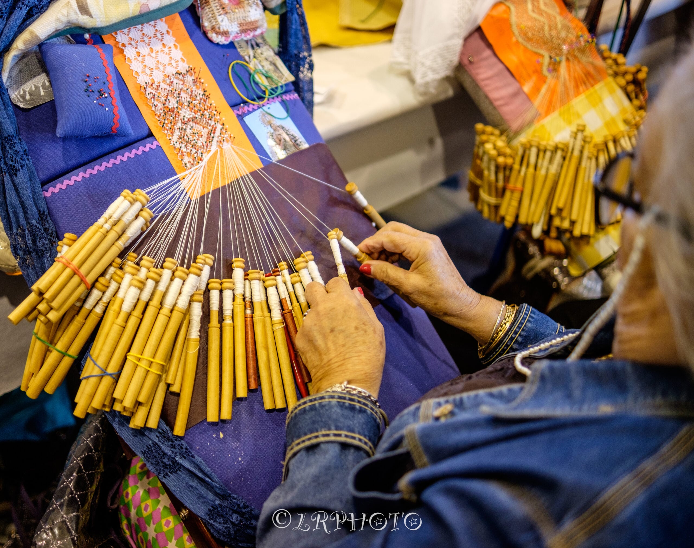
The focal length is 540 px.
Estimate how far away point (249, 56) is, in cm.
67.2
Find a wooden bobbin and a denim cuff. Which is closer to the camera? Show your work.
Wooden bobbin: at (187, 377), depth ≈ 48.9 cm
Denim cuff: at (333, 423), depth ≈ 43.5 cm
Comparison: 43.5 < 48.9
Closer: denim cuff
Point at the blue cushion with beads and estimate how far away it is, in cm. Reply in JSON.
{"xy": [85, 90], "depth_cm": 53.1}
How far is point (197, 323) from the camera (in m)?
0.508
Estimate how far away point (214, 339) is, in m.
0.506
